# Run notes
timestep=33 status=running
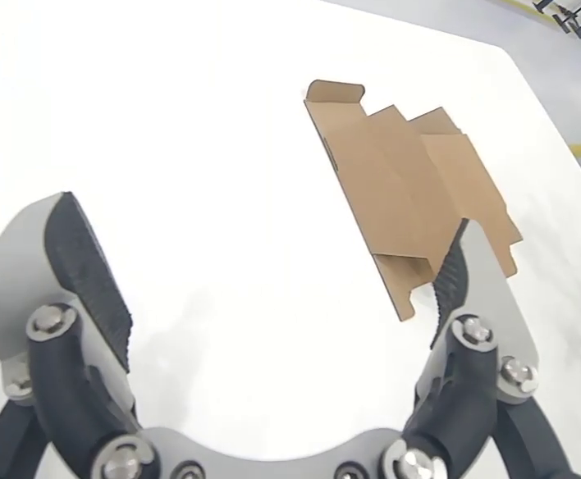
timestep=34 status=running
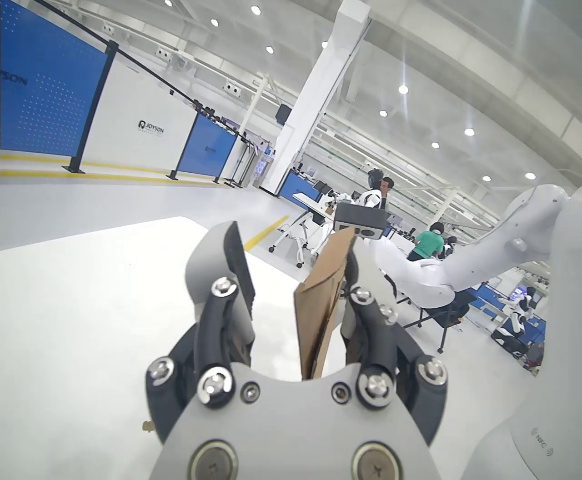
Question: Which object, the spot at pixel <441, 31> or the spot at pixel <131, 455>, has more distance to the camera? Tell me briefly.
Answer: The spot at pixel <441, 31>, it's more distant.

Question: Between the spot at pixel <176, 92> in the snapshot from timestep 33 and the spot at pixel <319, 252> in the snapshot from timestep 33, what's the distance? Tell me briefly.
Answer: It comes to 16.6 cm.

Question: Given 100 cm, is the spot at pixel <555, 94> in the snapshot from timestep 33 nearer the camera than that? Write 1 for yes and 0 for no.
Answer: 0

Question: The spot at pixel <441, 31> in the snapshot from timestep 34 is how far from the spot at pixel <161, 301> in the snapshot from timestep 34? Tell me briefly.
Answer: Looks like 577.0 cm.

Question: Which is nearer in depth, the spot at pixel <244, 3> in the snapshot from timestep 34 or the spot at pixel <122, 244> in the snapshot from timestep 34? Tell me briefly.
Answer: It's the spot at pixel <122, 244> in the snapshot from timestep 34.

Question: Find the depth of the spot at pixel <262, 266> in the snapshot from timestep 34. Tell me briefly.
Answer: Close to 74.2 cm.

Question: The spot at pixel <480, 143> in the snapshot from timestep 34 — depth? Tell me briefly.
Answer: That's 491.9 cm.

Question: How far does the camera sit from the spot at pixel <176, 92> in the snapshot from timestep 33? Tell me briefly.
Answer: Looks like 29.0 cm.

